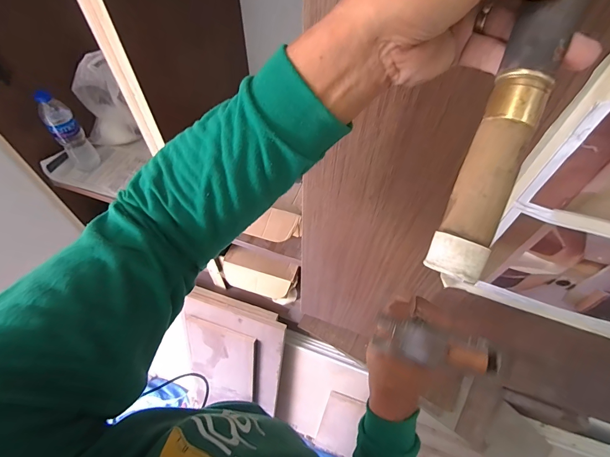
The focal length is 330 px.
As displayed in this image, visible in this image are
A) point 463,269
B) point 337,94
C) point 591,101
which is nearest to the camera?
point 463,269

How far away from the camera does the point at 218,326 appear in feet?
3.264

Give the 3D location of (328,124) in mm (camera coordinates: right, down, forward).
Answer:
(17, -74, 233)

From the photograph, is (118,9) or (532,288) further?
(532,288)

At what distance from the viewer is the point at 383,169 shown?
42.0 cm

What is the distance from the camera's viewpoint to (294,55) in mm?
211

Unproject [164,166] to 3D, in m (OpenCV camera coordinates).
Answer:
(-0.117, -0.051, 0.271)

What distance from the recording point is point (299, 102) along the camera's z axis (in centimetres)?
22.4

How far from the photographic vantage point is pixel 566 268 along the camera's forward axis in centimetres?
43.0

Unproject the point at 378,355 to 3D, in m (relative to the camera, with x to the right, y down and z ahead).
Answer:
(0.078, 0.134, 0.345)

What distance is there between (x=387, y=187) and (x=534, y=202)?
0.547ft

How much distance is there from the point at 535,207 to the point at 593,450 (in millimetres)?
1366

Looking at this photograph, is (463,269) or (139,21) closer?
(463,269)

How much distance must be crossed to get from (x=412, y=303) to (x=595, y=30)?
0.882 ft

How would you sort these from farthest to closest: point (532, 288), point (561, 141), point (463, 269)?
1. point (532, 288)
2. point (561, 141)
3. point (463, 269)

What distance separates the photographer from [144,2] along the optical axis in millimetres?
465

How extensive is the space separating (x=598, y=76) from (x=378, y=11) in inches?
8.38

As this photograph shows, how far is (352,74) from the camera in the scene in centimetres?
21.1

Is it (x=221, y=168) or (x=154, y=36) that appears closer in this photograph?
(x=221, y=168)

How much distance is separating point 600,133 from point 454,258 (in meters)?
0.227

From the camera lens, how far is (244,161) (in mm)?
248

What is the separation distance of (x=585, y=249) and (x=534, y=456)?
88.1cm

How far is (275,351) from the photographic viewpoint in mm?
1018
